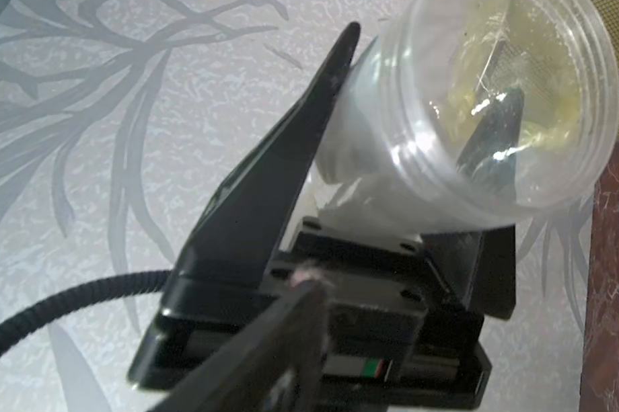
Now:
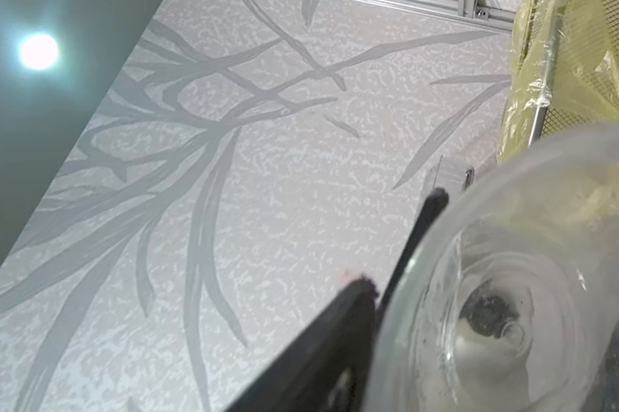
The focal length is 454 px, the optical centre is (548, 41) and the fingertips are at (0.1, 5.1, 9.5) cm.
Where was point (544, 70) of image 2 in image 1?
[504, 6]
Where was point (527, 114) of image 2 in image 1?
[484, 48]
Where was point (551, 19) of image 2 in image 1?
out of view
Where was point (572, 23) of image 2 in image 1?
out of view
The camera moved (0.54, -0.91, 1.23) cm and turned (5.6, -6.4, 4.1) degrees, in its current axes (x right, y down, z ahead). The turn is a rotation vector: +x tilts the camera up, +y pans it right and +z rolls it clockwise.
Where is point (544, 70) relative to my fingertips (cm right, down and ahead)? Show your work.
Same point in image 1: (504, 6)
Lens distortion: small, but non-square pixels can throw off triangulation
Estimated depth ≈ 31.6 cm
Right of the camera = (x − centre x) × depth ÷ focal length = (544 − 548) × 31.6 ÷ 454 = -0.3 cm
Down from the camera = (y − centre y) × depth ÷ focal length = (70 − 41) × 31.6 ÷ 454 = 2.0 cm
From the fingertips = (right, down, depth) − fingertips = (-0.3, 2.0, 31.6) − (0.1, 5.1, 9.5) = (-0.4, -3.1, 22.1) cm
Would the fingertips close on that exact spot? no
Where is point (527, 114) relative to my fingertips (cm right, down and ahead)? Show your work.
Same point in image 1: (484, 48)
Lens distortion: small, but non-square pixels can throw off triangulation
Estimated depth ≈ 32.8 cm
Right of the camera ≈ -1.5 cm
Down from the camera ≈ 4.9 cm
From the fingertips = (right, down, depth) − fingertips = (-1.5, 4.9, 32.8) − (0.1, 5.1, 9.5) = (-1.6, -0.2, 23.3) cm
Would the fingertips close on that exact spot? no
